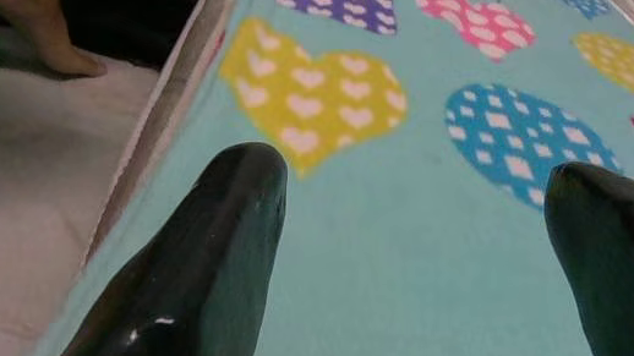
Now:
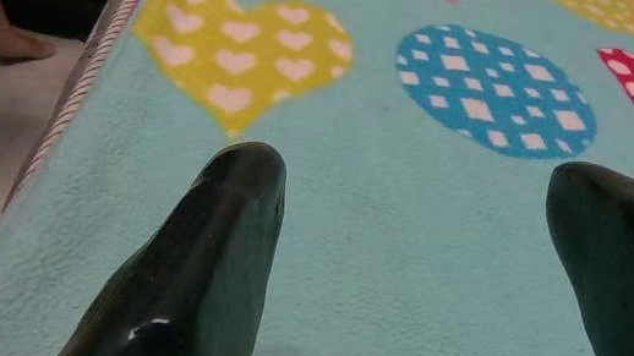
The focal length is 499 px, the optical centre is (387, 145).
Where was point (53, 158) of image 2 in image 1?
[154, 183]
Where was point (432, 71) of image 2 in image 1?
[478, 127]
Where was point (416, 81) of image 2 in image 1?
[464, 136]
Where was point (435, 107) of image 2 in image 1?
[480, 162]
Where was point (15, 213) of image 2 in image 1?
[125, 230]
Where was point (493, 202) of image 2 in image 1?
[534, 256]
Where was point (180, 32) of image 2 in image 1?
[257, 75]
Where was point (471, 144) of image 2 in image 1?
[513, 200]
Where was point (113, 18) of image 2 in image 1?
[198, 58]
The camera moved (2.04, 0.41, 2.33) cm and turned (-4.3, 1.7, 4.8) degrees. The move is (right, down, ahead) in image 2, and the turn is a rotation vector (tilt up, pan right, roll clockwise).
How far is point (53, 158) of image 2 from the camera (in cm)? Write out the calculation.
In image 1: (154, 183)
Lens distortion: small
With the camera's turn undone = (154, 183) rotated by (4.3, -1.7, -4.8) degrees = (139, 166)
Shift in x = 139 − 53 = 86 px
Pixels from centre = 139 − 387 = -248 px
Depth = (focal length × move right − pixels from centre × move ahead) ÷ shift = (499 × 2.04 − (-248) × 2.33) ÷ 86 = (1017.96 − (-577.84)) ÷ 86 = 1595.8 ÷ 86 = 18.6 cm
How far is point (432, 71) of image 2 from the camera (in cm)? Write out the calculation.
In image 1: (478, 127)
Lens distortion: small
With the camera's turn undone = (478, 127) rotated by (4.3, -1.7, -4.8) degrees = (460, 83)
Shift in x = 460 − 432 = 28 px
Pixels from centre = 460 − 387 = 73 px
Depth = (focal length × move right − pixels from centre × move ahead) ÷ shift = (499 × 2.04 − 73 × 2.33) ÷ 28 = (1017.96 − 170.09) ÷ 28 = 847.87 ÷ 28 = 30.3 cm
